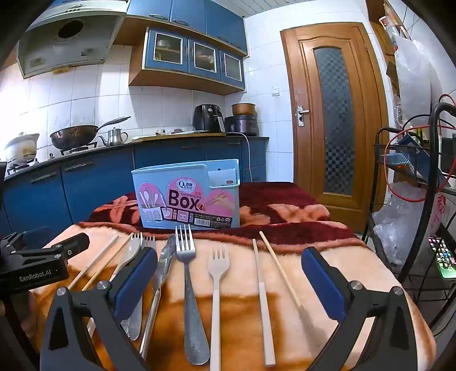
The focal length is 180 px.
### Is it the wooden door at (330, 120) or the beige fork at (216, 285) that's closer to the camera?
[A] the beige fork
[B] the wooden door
A

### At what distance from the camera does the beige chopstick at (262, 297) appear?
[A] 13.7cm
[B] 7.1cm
A

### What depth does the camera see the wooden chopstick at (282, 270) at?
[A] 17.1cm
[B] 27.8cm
A

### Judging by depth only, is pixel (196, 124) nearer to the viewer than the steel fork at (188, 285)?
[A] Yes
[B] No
B

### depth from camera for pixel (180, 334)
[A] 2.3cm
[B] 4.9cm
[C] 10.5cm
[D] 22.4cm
C

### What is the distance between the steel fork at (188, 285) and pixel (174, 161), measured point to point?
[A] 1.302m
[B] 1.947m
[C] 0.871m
C

